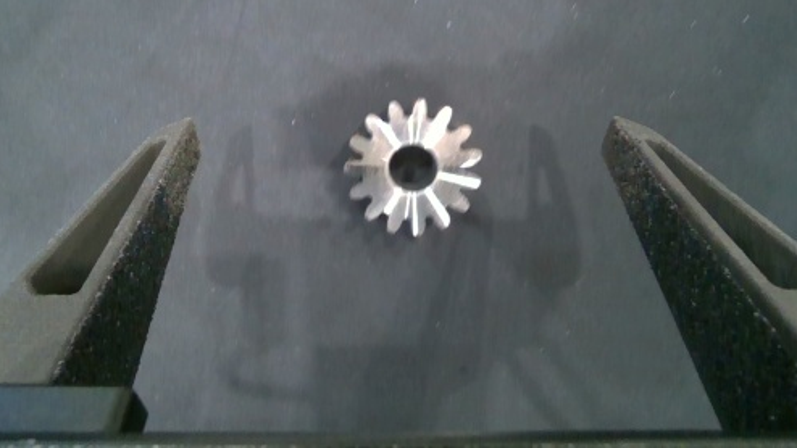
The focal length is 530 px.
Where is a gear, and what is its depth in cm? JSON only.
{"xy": [413, 170], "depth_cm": 16.5}
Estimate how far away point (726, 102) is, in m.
0.18
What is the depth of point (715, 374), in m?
0.08
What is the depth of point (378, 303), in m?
0.19
